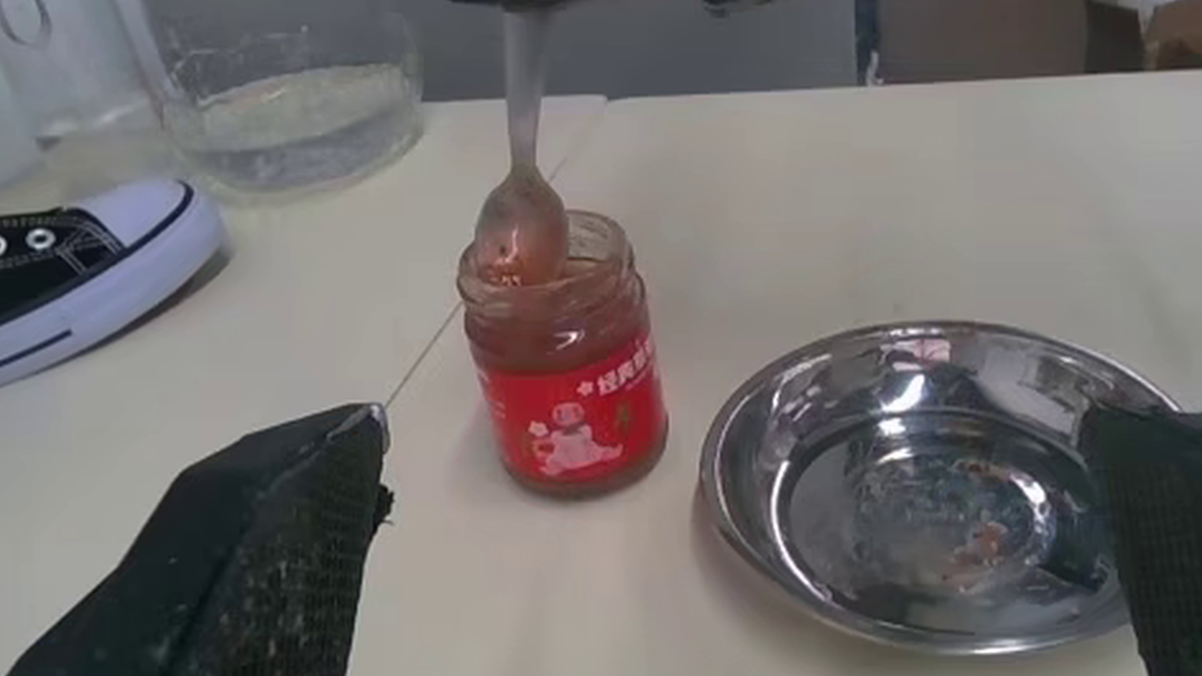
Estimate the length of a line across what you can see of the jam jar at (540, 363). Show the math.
Physical span ≈ 5.2 cm
Endpoints: (481, 378), (649, 336)
Span in the image = sqrt((649 - 481)^2 + (378 - 336)^2) = 173 px
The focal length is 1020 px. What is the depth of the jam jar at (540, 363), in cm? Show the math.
Depth = focal length * physical span / span in the image = 1020 * 5.2 / 173 = 30.7 cm
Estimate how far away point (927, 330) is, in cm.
33.3
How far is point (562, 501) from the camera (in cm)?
32.7
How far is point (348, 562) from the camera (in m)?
0.089
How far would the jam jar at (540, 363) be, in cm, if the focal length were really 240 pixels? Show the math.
Depth = focal length * physical span / span in the image = 240 * 5.2 / 173 = 7.2 cm
